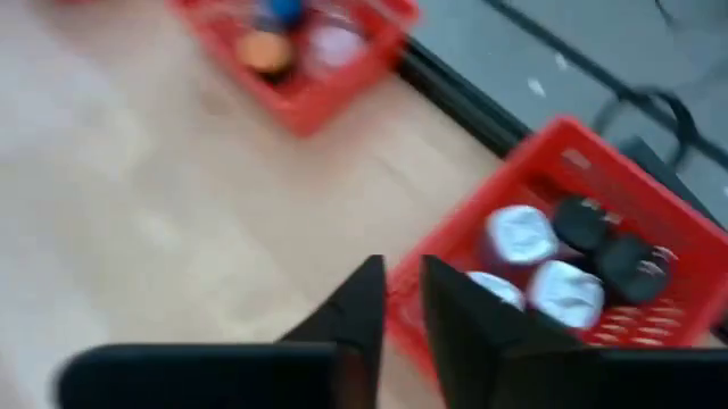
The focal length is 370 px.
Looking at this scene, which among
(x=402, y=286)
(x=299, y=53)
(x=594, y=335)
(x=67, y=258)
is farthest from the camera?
(x=299, y=53)

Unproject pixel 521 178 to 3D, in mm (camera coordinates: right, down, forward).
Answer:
(95, -18, 226)

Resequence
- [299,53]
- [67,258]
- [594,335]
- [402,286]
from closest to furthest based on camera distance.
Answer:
[402,286] < [594,335] < [67,258] < [299,53]

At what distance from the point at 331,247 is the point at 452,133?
0.374ft

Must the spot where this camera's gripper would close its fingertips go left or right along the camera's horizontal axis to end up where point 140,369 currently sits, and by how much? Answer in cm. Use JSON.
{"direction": "left", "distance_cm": 3.2}

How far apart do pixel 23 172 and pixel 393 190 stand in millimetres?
238

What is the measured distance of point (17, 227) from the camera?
0.222m

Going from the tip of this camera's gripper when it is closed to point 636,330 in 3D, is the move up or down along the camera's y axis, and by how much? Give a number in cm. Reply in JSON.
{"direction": "down", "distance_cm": 4.2}

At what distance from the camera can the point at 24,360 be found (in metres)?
0.196

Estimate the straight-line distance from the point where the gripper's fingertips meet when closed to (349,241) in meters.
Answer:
0.118

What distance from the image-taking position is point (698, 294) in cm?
17.0

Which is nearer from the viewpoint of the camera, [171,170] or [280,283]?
[280,283]

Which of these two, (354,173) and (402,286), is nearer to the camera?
(402,286)

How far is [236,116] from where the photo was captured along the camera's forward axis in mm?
255

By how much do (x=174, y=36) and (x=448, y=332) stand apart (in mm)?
302

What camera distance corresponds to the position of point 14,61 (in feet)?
0.872

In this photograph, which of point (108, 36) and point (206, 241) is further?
point (108, 36)

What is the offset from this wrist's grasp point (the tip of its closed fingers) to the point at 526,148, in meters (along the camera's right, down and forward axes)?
(0.070, -0.048, 0.076)

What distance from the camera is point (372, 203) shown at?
0.234 m

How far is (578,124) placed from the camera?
0.190 m

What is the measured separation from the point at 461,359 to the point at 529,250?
0.446ft

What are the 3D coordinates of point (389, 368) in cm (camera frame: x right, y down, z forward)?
(1.2, 8.7, 20.0)

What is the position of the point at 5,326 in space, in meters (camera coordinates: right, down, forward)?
(-0.199, 0.065, 0.202)

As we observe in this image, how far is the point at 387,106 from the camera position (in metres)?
0.261

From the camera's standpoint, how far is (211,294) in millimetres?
211

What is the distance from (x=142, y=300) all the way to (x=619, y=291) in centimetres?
25.3

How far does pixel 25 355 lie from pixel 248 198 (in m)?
0.143
